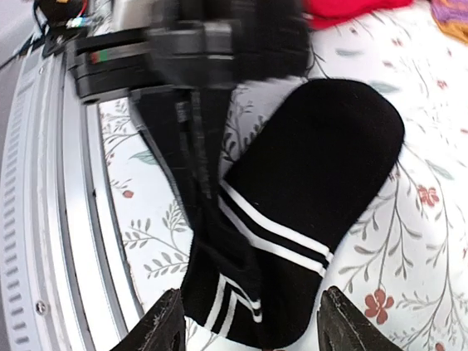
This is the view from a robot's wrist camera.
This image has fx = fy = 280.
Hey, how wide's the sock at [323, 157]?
7.7 cm

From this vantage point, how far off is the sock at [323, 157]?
16.5 cm

